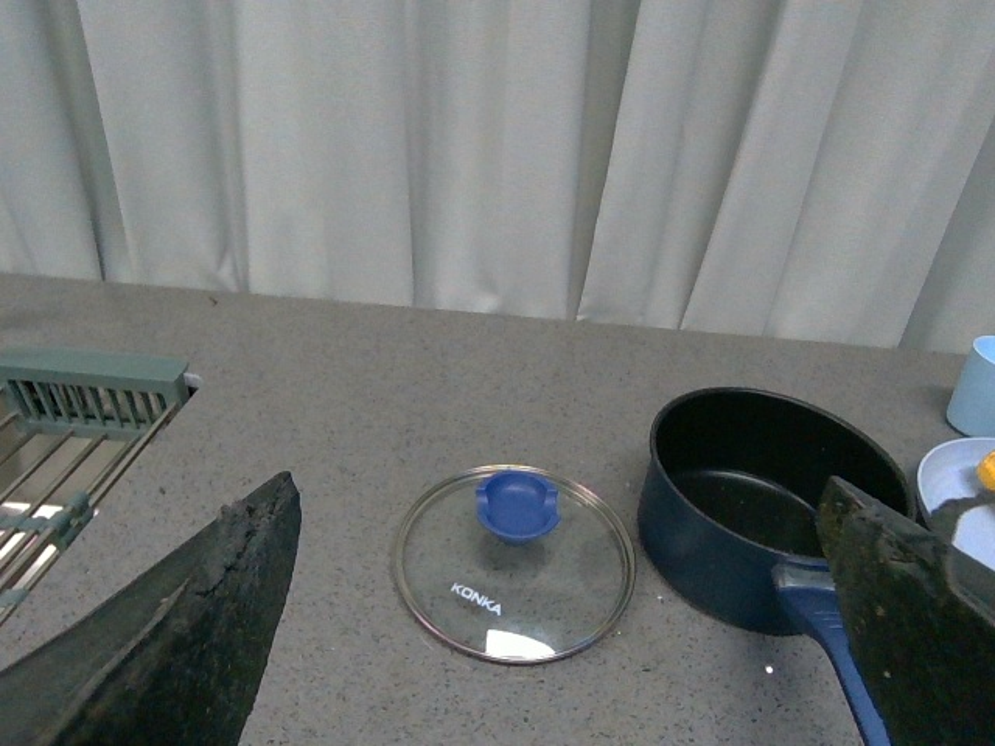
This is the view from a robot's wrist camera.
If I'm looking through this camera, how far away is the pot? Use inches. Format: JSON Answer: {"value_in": 19.7}
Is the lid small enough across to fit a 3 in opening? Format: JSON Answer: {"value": false}
